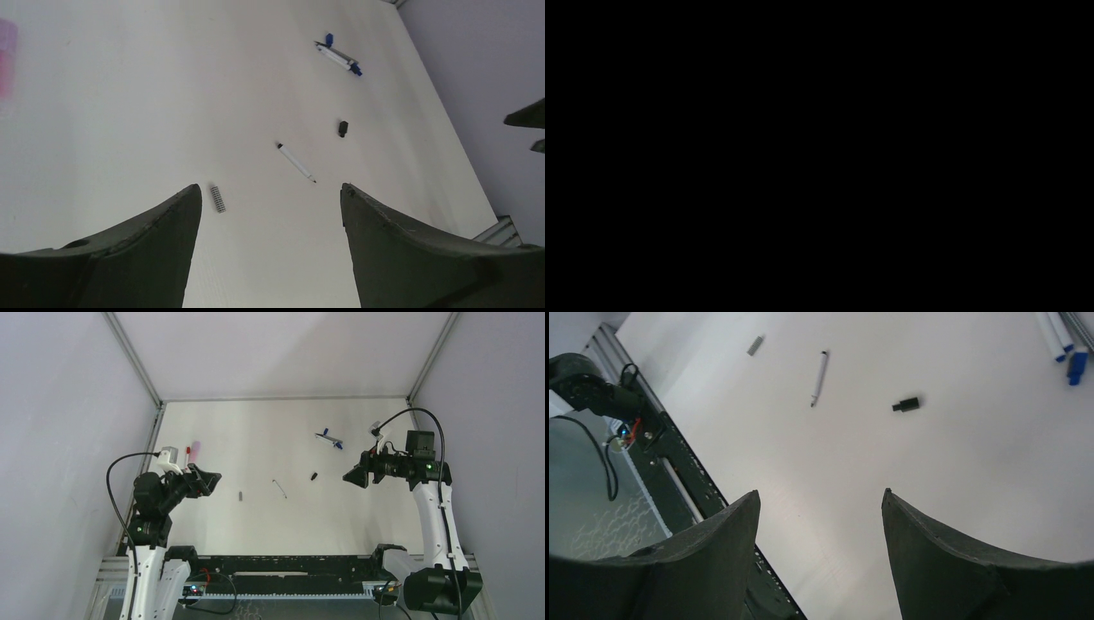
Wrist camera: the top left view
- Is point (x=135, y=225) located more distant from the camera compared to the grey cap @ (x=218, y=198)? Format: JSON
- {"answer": false}
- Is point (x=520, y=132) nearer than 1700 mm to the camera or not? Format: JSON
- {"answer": true}
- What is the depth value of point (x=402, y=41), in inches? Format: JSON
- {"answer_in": 31.4}
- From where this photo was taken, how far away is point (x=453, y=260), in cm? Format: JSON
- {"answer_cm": 5.5}
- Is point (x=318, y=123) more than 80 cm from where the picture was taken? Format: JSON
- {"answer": false}
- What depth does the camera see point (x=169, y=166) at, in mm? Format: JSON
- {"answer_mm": 352}
